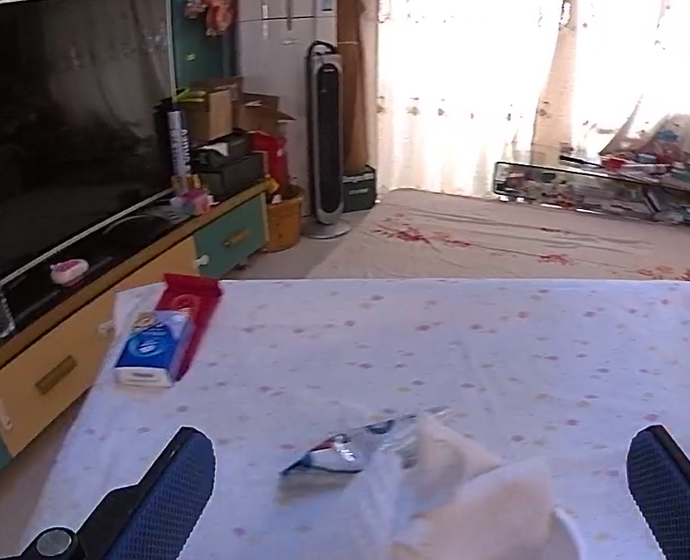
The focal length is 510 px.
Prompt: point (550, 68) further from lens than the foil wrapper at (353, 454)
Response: yes

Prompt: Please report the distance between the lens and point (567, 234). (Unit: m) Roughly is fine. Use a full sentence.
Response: The distance between the lens and point (567, 234) is 2.04 m.

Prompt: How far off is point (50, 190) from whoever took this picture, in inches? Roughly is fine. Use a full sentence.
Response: Measured from the camera, point (50, 190) is 59 in away.

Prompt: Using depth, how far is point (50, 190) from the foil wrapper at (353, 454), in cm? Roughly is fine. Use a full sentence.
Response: The Euclidean distance from point (50, 190) to the foil wrapper at (353, 454) measures 159 cm.

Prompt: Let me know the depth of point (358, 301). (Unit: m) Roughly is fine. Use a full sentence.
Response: The distance from the camera to point (358, 301) is 0.51 m.

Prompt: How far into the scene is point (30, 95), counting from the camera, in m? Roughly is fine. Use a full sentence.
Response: The range from the camera to point (30, 95) is 1.32 m.

